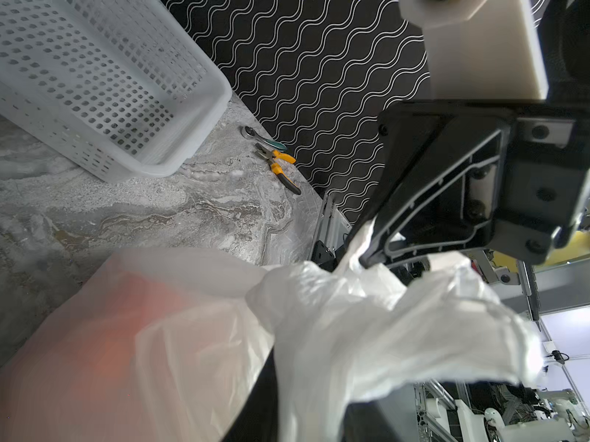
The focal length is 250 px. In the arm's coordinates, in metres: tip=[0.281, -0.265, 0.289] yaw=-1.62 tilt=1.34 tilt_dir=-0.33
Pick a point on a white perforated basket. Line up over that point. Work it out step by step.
White perforated basket: pixel (98, 96)
Where the gripper would land: (90, 409)
Gap right in the picture ≈ -0.159 m (measured parallel to the ground, though from here the point appears right of the landing spot)
Gap up in the picture ≈ 0.319 m
Picture right, in the arm's axes = (cos(yaw), sin(yaw)) = (cos(-1.62), sin(-1.62)) = (-0.049, -0.999)
Picture up, in the arm's axes = (-sin(yaw), cos(yaw)) = (0.999, -0.049)
Move = gap right * picture right + gap up * picture up = -0.159 * (-0.049, -0.999) + 0.319 * (0.999, -0.049) = (0.326, 0.143) m
New position = tip + move = (0.281, -0.265) + (0.326, 0.143) = (0.607, -0.122) m
Distance to move = sqrt(0.326^2 + 0.143^2) = 0.356 m
Lined up already (within 0.02 m)? 0.356 >= 0.02, so no
